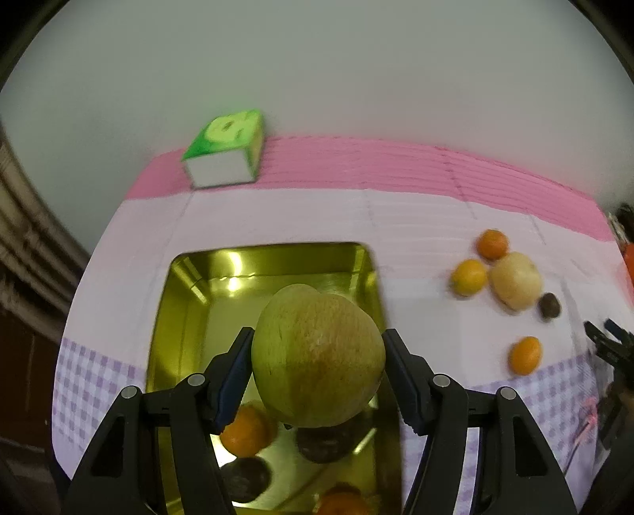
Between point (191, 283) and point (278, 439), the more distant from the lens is point (191, 283).
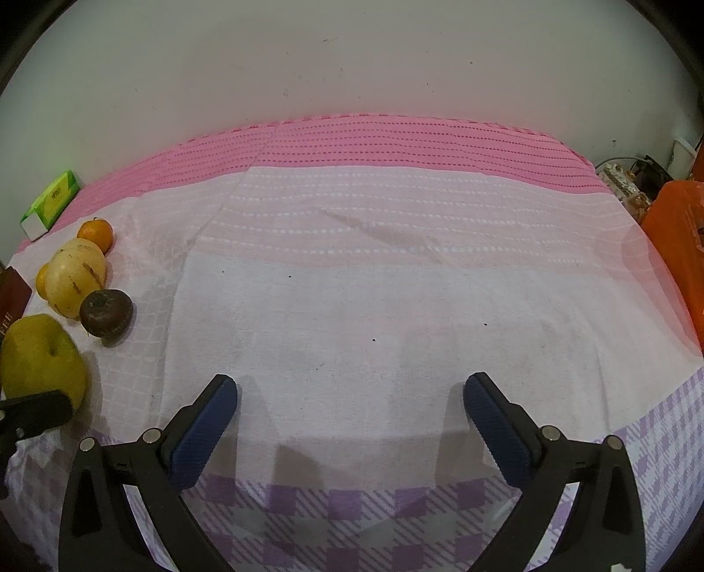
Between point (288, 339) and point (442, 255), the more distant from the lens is point (442, 255).
